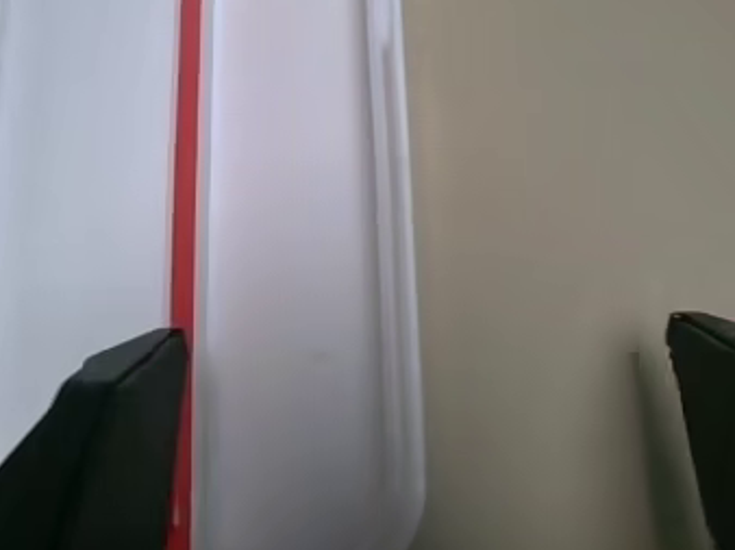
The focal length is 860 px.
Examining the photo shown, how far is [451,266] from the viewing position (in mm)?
151

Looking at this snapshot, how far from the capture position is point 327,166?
15.5 cm

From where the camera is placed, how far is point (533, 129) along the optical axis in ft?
0.517

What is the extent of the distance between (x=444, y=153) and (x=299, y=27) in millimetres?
38

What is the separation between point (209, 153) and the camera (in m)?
0.161

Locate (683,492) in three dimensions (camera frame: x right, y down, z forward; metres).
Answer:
(0.049, 0.034, 0.132)

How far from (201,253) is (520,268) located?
5.6 centimetres

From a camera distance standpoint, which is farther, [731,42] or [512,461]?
[731,42]

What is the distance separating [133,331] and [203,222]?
0.023m

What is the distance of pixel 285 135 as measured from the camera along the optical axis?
0.523 ft

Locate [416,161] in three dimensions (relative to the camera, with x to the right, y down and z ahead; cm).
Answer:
(0.9, -2.1, 15.9)

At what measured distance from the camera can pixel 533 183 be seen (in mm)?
154

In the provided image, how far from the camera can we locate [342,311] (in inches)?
5.72

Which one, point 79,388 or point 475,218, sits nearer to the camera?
point 79,388

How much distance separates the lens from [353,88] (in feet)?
0.527

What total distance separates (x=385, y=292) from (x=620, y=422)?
44 mm

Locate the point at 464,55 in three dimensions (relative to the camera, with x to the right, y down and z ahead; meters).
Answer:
(0.018, -0.041, 0.165)

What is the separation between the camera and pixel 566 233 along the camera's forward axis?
15.0 centimetres

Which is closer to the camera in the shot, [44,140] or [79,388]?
[79,388]

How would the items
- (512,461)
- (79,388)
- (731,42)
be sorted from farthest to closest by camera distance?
(731,42) → (512,461) → (79,388)

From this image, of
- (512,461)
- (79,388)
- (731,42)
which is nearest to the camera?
(79,388)
